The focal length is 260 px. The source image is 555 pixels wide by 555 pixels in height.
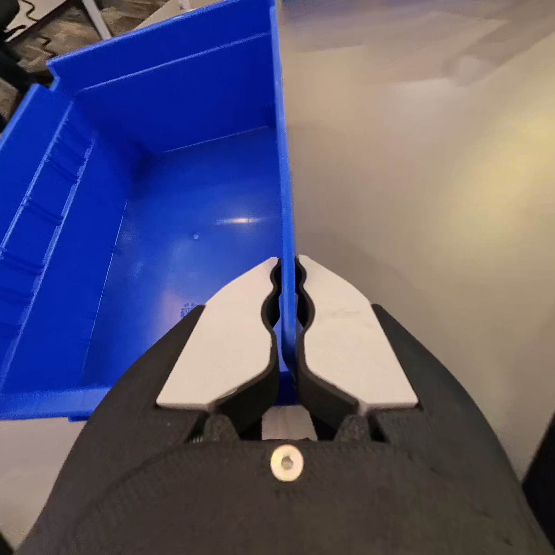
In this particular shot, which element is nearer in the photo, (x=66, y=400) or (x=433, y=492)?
(x=433, y=492)

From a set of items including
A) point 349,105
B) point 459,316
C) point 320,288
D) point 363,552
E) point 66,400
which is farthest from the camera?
point 349,105

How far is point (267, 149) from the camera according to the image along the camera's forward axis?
27.0 cm

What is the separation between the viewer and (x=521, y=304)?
0.524 feet

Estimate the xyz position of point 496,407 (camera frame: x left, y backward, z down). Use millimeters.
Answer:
(-126, -142, 74)

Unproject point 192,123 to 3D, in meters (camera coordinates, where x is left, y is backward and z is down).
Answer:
(0.089, -0.284, -0.162)

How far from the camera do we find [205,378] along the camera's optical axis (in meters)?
0.069

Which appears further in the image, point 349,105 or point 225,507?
point 349,105

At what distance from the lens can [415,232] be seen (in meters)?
0.200

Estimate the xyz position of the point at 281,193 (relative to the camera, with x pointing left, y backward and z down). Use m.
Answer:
(-0.002, -0.124, -0.039)

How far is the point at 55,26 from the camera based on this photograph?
3080 millimetres

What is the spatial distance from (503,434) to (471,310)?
0.235 feet

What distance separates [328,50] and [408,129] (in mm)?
180

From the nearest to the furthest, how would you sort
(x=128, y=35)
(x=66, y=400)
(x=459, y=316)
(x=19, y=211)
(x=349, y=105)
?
1. (x=66, y=400)
2. (x=459, y=316)
3. (x=19, y=211)
4. (x=128, y=35)
5. (x=349, y=105)

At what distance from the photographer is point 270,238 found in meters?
0.224

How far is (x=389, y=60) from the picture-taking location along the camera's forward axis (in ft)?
0.960

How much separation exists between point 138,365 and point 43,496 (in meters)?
0.215

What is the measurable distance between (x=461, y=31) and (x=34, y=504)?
57.6cm

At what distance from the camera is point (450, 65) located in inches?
10.42

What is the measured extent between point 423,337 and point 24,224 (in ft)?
0.947

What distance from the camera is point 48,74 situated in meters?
2.060

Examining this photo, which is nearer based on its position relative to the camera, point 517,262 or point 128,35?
point 517,262
